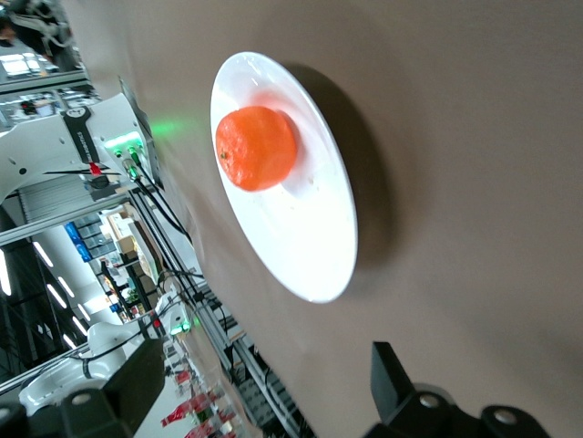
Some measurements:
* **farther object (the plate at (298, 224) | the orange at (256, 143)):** the plate
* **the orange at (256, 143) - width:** 6.9 centimeters
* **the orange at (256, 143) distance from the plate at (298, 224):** 9.3 centimeters
